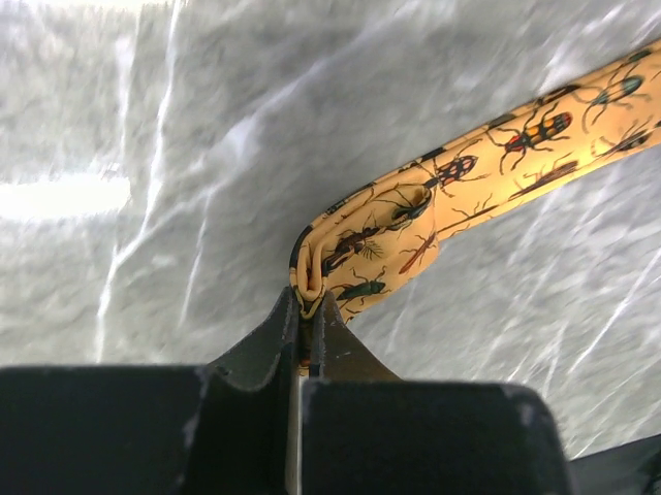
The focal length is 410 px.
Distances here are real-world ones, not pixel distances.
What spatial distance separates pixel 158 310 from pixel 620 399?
0.340 metres

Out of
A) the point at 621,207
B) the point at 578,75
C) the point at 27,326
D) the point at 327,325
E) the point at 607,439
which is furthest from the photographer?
the point at 607,439

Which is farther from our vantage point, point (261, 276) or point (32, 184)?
point (261, 276)

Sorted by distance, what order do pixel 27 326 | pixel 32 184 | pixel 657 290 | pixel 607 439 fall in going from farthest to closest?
pixel 607 439 → pixel 657 290 → pixel 27 326 → pixel 32 184

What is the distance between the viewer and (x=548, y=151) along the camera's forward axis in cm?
17.1

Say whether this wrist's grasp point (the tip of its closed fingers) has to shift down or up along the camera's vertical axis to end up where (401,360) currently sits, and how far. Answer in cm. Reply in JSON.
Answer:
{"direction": "down", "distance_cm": 4.2}

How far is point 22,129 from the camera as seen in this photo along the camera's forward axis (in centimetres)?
12.5

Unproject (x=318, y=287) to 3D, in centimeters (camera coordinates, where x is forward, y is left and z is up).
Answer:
(13.9, 0.4, -1.3)

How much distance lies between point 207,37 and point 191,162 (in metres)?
0.041

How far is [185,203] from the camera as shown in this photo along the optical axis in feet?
0.492

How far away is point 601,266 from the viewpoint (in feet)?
0.765

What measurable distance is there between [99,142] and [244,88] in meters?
0.051

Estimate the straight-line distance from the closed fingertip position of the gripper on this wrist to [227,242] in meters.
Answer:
0.042

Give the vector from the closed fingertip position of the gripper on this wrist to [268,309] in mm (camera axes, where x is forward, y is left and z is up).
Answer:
(32, 21, -9)

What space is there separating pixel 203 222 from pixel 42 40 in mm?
73

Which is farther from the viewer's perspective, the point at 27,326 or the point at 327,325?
the point at 27,326

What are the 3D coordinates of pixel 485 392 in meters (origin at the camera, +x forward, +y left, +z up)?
(0.033, -0.013, -0.012)

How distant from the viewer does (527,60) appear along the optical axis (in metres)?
0.164

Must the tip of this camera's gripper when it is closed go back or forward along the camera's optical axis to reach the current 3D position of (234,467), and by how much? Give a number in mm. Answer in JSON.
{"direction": "back", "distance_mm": 101}

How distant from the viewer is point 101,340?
0.165 m

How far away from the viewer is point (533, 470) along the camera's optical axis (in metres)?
0.029

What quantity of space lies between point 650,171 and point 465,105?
0.124 meters

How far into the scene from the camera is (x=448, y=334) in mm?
221

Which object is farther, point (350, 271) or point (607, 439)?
point (607, 439)

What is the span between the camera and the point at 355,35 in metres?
0.141

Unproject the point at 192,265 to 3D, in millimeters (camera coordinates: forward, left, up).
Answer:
(161, 55, -6)

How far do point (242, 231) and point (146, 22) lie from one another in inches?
3.02
